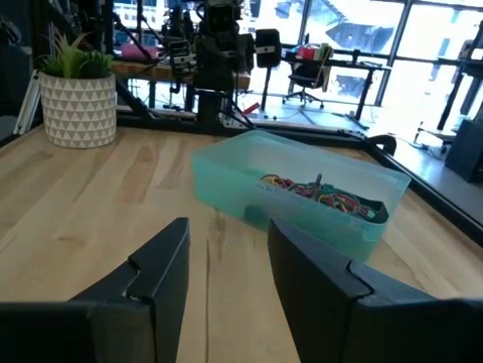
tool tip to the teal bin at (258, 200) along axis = 265 mm
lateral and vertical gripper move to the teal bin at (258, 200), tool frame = right by 52 mm / down by 105 mm
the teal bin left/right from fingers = right by 52 mm
